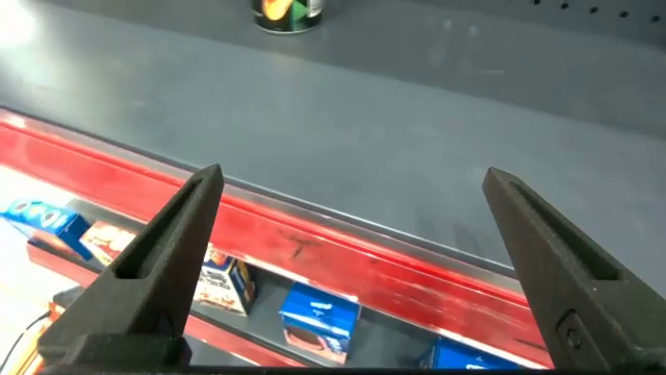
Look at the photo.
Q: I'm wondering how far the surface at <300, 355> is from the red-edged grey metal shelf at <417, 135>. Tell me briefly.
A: 15.9 inches or so.
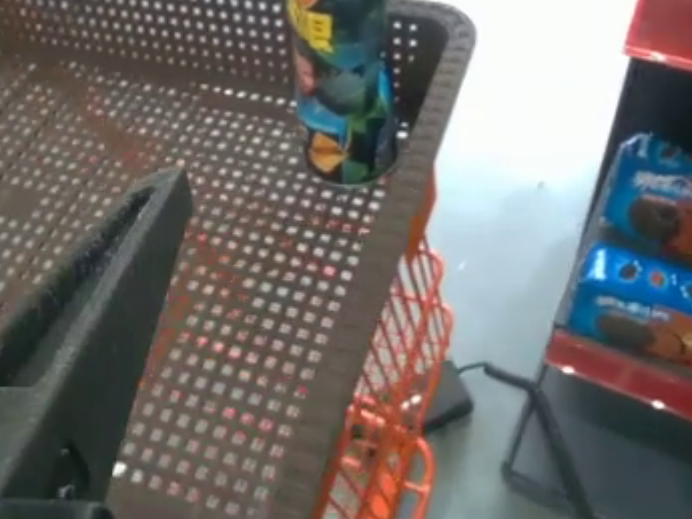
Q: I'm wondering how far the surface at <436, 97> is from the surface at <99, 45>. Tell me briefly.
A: 11.7 inches or so.
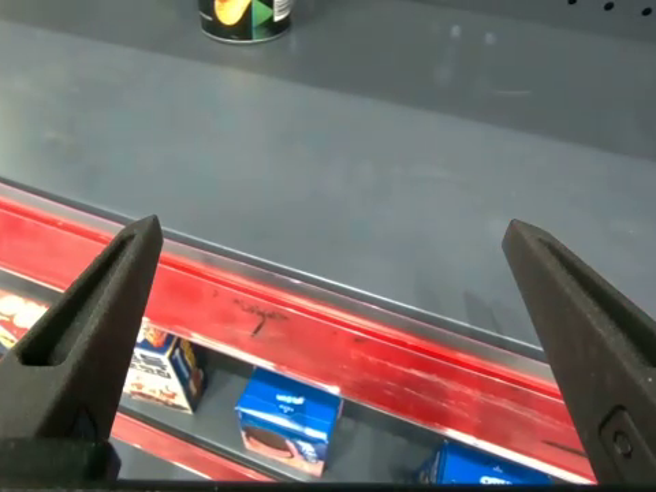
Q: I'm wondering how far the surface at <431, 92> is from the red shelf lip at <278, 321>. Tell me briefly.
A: 6.6 inches or so.
